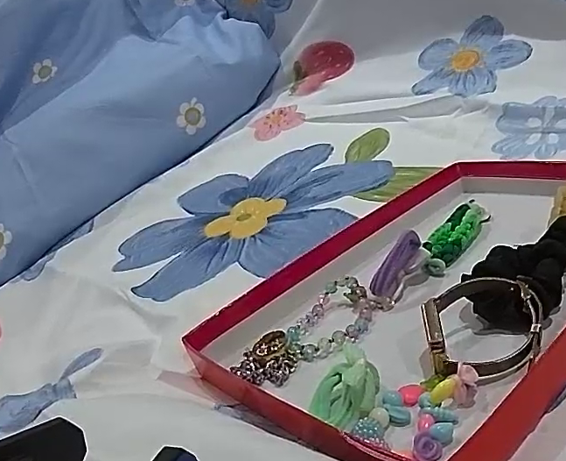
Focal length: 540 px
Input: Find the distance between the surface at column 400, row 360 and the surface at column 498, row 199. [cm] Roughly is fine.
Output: 21
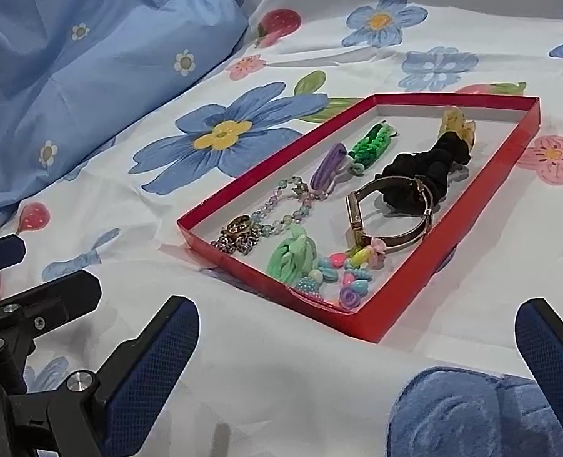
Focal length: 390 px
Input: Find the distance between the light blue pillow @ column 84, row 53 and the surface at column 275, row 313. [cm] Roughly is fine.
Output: 77
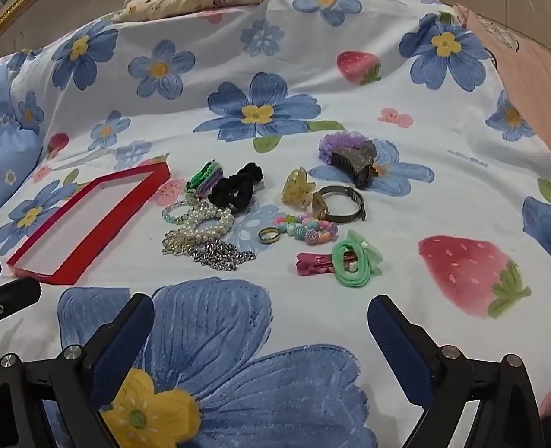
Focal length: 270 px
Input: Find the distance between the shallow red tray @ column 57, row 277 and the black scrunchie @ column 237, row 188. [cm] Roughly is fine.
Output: 25
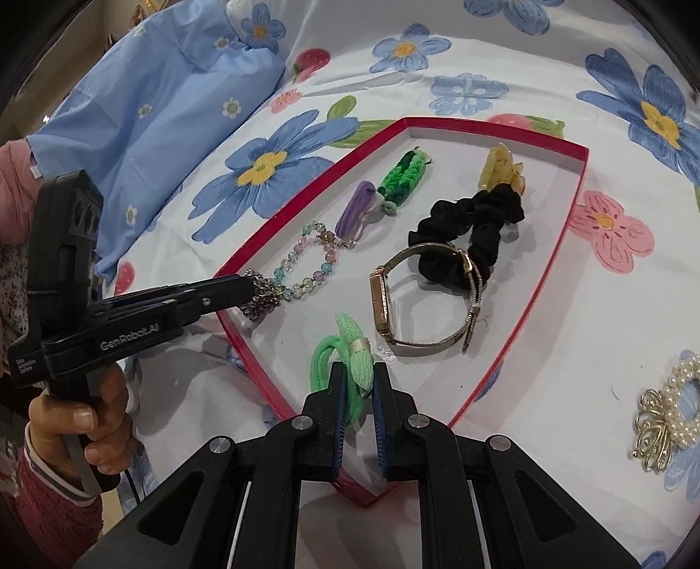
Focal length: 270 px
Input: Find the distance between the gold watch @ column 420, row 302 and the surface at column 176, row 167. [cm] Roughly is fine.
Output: 57
